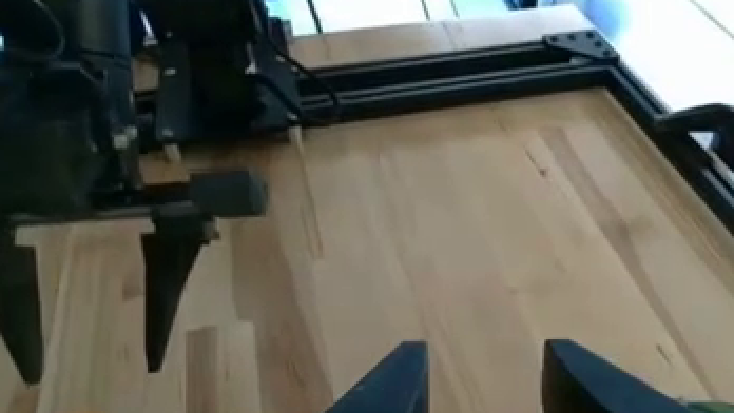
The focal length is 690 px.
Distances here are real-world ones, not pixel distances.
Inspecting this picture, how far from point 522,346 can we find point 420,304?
76 millimetres

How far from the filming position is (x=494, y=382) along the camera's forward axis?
41.3 centimetres

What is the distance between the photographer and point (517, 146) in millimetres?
602

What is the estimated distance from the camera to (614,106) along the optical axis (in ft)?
2.116

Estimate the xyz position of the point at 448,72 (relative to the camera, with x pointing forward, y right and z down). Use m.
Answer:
(0.693, 0.084, -0.134)

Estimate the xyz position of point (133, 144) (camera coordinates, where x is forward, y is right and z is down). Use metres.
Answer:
(0.363, -0.117, -0.031)

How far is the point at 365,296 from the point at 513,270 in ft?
0.354

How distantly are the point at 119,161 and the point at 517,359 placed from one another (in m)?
0.259

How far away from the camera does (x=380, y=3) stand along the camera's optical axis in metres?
2.790

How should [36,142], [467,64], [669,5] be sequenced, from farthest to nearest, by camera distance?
[669,5] → [467,64] → [36,142]

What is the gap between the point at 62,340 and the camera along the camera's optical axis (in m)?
0.464

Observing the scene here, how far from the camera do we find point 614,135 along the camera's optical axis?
0.606 meters

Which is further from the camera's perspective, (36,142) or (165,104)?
(165,104)

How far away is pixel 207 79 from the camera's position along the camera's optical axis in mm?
610

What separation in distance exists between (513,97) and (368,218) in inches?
8.71

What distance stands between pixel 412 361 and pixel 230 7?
0.504 metres

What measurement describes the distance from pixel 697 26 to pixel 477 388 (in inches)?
104.37

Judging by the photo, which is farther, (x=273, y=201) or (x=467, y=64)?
(x=467, y=64)

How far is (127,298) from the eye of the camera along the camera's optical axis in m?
0.489

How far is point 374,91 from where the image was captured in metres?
0.662

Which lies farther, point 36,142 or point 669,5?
point 669,5

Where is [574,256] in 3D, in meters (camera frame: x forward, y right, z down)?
(0.493, 0.154, 0.037)

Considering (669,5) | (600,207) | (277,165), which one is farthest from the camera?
(669,5)
